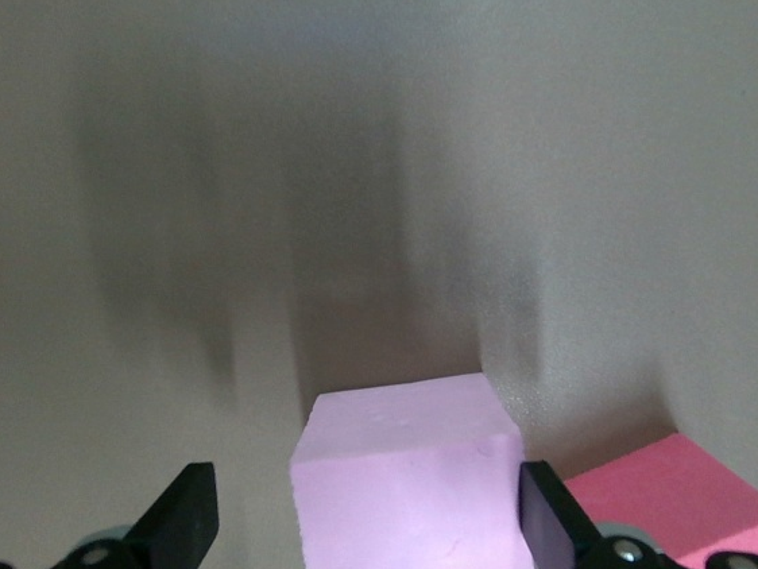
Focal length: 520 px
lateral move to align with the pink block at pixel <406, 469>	right 11 millimetres
